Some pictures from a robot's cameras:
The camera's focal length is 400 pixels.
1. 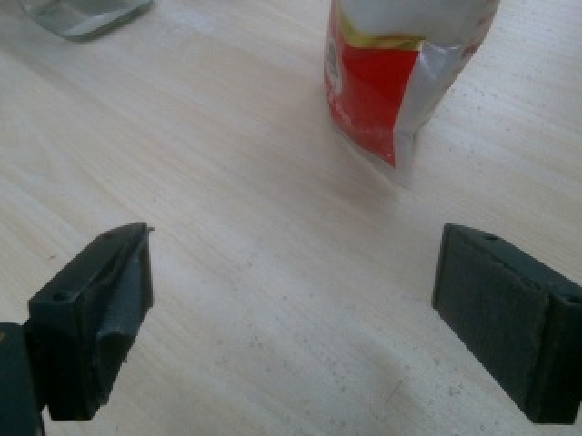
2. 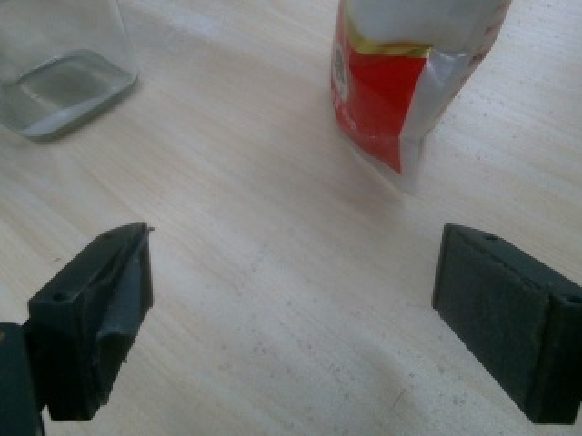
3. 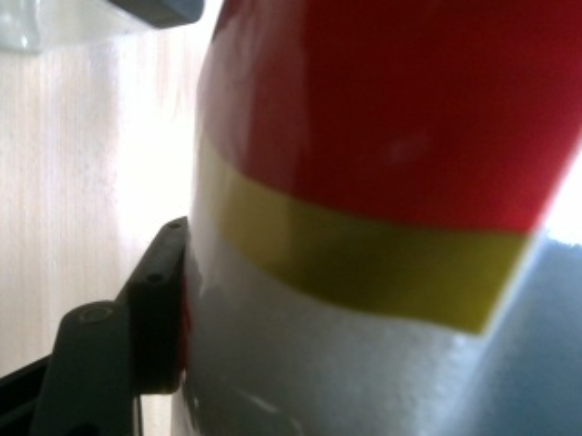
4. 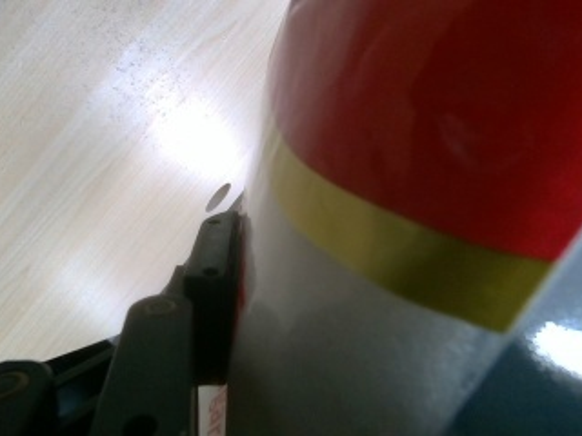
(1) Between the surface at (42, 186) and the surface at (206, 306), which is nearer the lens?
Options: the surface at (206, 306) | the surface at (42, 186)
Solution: the surface at (206, 306)
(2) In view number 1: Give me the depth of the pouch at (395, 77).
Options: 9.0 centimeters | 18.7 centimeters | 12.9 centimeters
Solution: 12.9 centimeters
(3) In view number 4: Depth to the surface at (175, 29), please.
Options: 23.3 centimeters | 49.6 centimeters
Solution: 23.3 centimeters
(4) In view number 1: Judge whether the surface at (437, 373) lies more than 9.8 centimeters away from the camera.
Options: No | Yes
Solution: Yes
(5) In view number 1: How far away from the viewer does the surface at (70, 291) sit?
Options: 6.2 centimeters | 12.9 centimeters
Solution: 6.2 centimeters
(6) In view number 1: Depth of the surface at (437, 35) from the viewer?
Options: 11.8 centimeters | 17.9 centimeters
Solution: 11.8 centimeters
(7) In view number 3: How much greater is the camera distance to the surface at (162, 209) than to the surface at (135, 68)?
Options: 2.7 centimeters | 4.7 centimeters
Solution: 4.7 centimeters
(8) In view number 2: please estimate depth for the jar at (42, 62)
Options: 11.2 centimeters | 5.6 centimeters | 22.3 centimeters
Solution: 22.3 centimeters
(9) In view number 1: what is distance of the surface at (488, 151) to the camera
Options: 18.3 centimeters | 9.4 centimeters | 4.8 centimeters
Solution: 18.3 centimeters
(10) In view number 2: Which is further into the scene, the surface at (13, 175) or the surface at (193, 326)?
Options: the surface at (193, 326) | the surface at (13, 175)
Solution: the surface at (13, 175)
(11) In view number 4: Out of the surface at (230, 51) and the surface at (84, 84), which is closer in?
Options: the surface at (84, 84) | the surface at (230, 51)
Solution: the surface at (84, 84)
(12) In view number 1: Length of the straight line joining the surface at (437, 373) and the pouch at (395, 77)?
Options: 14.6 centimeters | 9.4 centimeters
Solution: 9.4 centimeters
